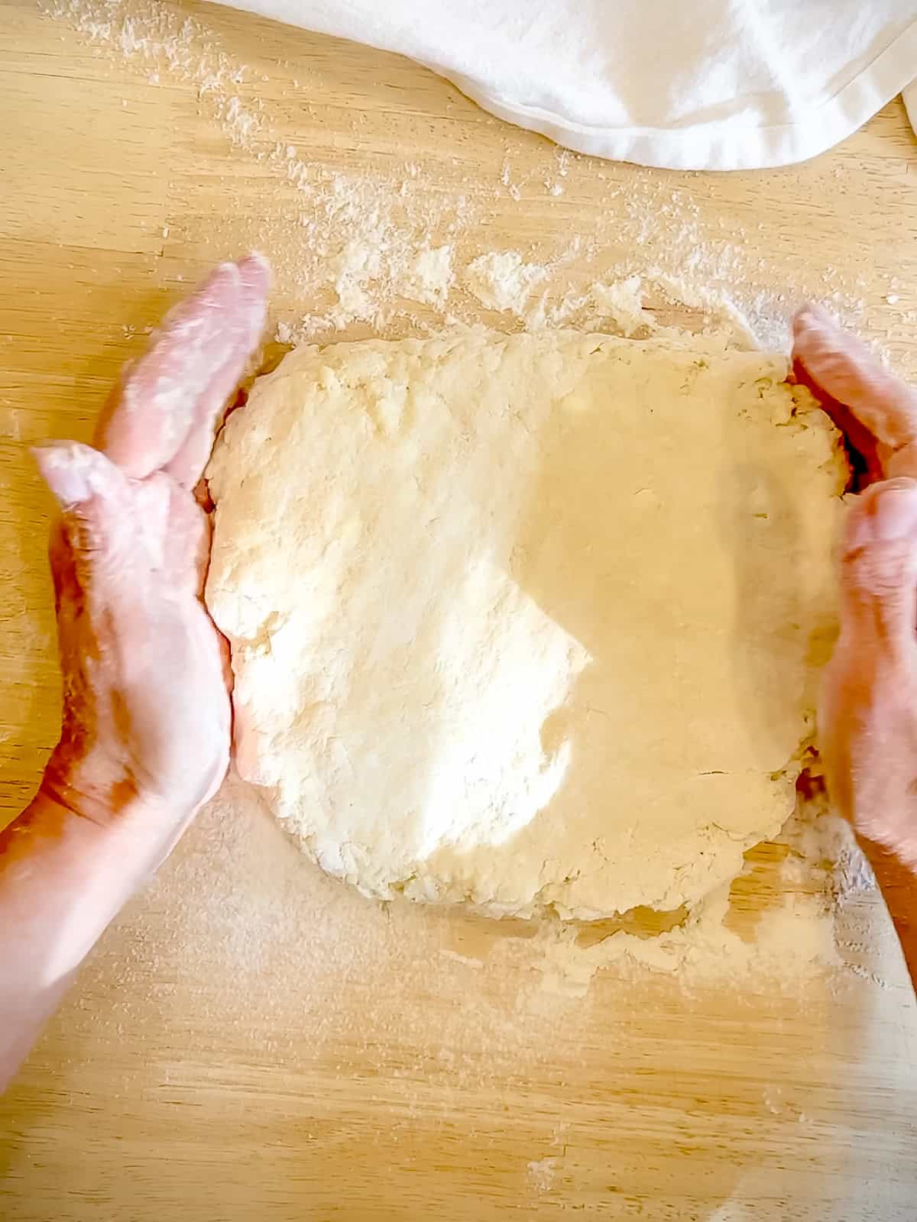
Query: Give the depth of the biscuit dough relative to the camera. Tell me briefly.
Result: About 48.9 centimetres.
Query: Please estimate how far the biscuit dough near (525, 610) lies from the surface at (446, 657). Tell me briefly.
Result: About 3.0 centimetres apart.
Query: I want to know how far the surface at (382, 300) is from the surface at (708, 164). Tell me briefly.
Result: Around 12.3 centimetres.
